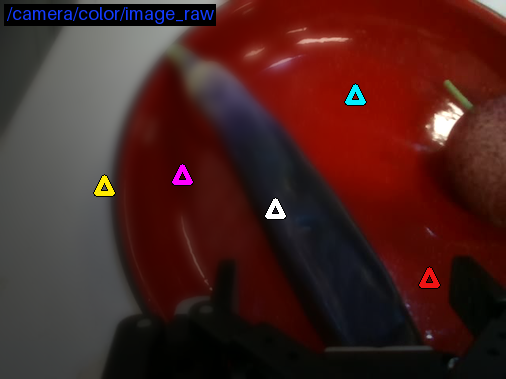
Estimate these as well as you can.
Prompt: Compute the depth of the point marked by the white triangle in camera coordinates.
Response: 0.217 m

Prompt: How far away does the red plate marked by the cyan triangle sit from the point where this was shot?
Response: 0.283 m

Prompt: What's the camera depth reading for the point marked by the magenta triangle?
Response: 0.267 m

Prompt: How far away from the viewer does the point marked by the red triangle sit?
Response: 0.246 m

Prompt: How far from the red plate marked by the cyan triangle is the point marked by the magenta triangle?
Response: 0.113 m

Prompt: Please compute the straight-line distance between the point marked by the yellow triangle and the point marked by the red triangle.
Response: 0.185 m

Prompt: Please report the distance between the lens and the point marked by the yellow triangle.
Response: 0.277 m

